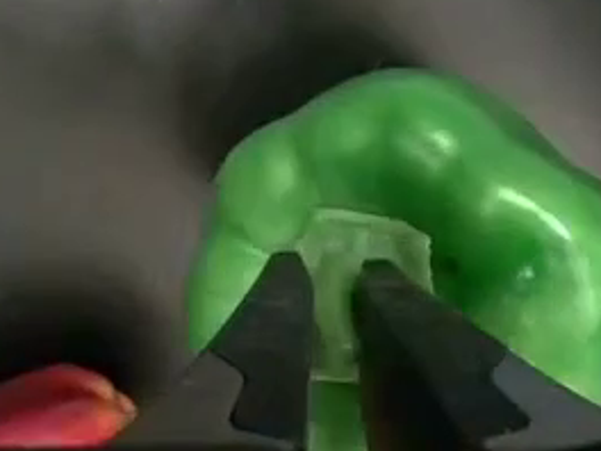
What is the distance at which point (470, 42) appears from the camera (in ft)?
0.583

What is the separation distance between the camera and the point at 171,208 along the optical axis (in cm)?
18.8

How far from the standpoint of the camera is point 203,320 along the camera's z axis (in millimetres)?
125

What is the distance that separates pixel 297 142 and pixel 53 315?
4.03 inches

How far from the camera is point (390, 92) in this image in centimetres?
12.7

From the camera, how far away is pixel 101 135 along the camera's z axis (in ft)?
0.584

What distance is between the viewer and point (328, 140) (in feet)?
0.408

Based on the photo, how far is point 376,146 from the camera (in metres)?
0.123

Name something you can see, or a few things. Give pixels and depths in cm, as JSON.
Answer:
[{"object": "green pepper", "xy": [438, 267], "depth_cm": 12.3}]

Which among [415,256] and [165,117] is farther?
[165,117]

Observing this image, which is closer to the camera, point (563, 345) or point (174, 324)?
point (563, 345)

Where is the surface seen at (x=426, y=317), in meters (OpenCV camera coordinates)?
(0.014, 0.010, 0.085)

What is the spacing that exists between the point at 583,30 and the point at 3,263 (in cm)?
15.6

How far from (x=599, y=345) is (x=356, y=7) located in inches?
3.68

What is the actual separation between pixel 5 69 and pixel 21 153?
0.021 metres

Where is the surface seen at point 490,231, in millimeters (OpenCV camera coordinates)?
(30, 1, 119)

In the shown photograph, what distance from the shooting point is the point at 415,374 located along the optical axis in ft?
0.242

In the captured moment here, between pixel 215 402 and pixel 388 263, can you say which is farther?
pixel 388 263
